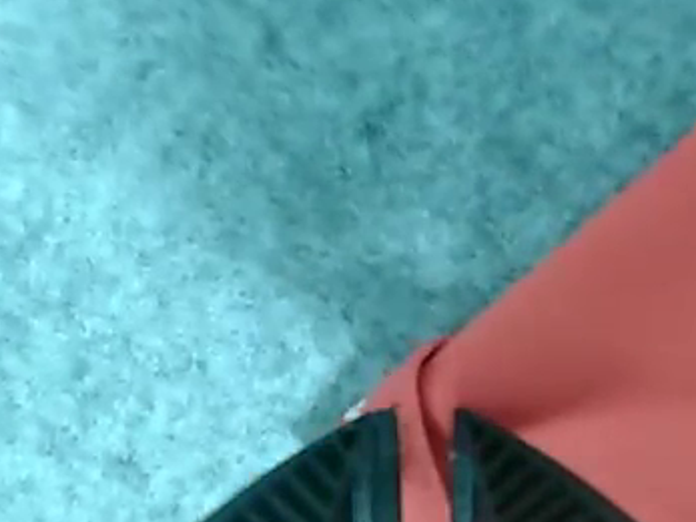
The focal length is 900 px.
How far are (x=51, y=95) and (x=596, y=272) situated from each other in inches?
3.34

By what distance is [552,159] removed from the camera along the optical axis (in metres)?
0.129

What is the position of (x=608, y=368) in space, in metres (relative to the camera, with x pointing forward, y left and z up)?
(0.123, -0.036, -0.015)

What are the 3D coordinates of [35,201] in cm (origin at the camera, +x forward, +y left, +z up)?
(14.8, 4.8, 0.9)

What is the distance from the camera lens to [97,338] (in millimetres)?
152

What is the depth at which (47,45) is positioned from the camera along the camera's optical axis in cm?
14.0

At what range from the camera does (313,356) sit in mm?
145

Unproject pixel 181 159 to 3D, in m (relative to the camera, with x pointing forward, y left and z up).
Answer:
(0.141, 0.025, 0.015)

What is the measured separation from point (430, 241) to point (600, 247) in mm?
27

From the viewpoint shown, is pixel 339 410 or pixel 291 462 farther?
pixel 339 410

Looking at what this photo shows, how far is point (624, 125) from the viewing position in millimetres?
126

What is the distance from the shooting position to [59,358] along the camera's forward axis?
154 millimetres

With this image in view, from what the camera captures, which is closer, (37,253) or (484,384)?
(484,384)

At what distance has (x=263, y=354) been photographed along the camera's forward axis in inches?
5.77

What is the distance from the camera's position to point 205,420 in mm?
152

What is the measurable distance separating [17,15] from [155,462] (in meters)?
0.073

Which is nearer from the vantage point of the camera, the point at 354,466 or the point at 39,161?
the point at 354,466

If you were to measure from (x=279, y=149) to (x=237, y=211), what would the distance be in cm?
1.2

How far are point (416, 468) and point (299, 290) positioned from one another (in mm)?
33

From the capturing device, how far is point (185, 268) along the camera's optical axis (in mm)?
146
